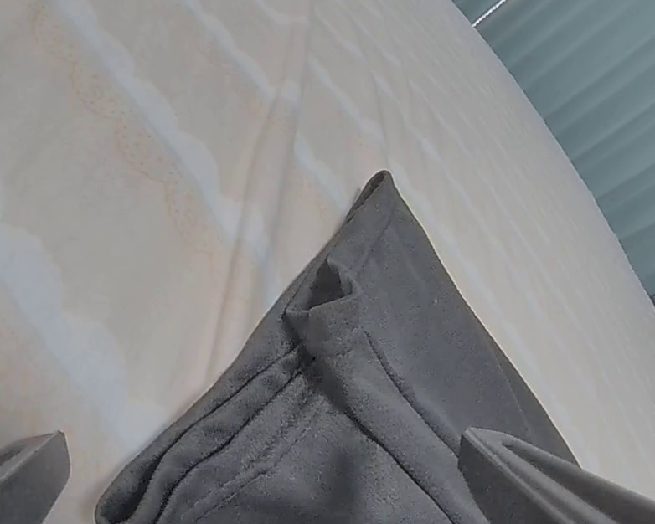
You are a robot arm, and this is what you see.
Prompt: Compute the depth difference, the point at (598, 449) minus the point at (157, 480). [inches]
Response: The offset in depth of the point at (598, 449) relative to the point at (157, 480) is 10.1 inches.

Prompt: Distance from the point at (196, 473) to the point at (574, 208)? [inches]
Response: The vector from the point at (574, 208) to the point at (196, 473) has a length of 34.4 inches.

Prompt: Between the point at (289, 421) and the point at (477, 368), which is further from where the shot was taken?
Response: In terms of distance to the camera, between the point at (477, 368) and the point at (289, 421) the larger belongs to the point at (477, 368).

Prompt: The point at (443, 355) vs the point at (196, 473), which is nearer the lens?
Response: Comparing how far the point at (443, 355) and the point at (196, 473) are from the camera, the nearer is the point at (196, 473).

